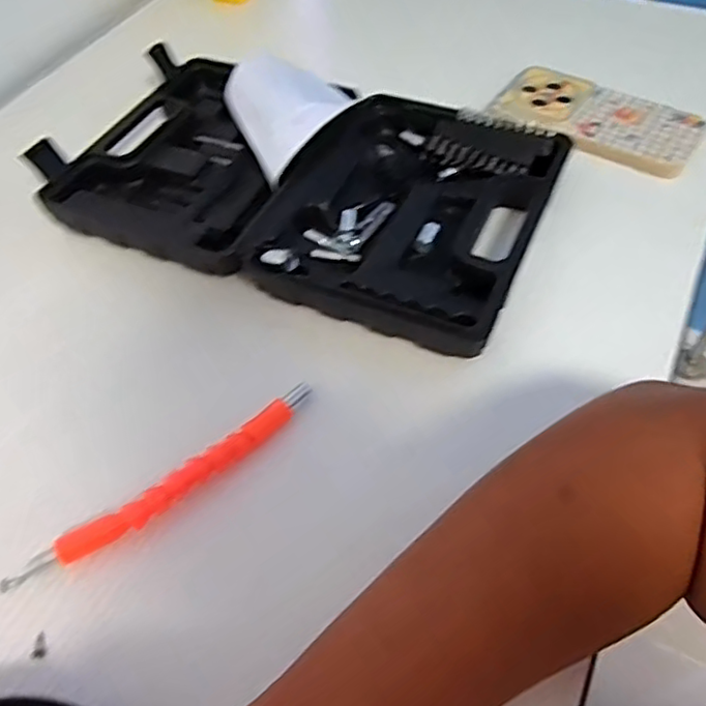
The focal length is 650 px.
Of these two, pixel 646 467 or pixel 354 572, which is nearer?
pixel 646 467

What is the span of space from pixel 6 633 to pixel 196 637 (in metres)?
0.097

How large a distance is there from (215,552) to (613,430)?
0.648 feet

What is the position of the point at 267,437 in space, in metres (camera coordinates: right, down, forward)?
(-0.047, 0.047, 0.358)

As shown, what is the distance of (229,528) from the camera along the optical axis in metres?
0.331

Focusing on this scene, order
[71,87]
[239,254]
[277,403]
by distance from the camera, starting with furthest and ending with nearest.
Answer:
[71,87] → [239,254] → [277,403]

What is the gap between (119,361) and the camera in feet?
1.601

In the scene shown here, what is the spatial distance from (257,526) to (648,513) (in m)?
0.186

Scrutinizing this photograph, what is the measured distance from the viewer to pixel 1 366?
52.7 centimetres

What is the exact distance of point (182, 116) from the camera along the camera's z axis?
531 millimetres

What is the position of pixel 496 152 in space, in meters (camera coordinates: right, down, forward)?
(0.105, -0.147, 0.475)

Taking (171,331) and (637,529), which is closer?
(637,529)

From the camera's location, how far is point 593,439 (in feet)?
0.833

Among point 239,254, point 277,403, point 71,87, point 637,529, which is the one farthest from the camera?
point 71,87

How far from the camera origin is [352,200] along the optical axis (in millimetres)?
477

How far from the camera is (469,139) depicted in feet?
1.571

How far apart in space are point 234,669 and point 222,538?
62 millimetres

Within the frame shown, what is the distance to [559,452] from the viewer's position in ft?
0.841

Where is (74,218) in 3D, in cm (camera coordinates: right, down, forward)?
(-20.3, -9.8, 47.3)

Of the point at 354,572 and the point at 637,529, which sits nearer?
the point at 637,529

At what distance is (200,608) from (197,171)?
330 mm

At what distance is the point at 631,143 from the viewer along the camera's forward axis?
508 mm

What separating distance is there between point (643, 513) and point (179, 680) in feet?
0.687
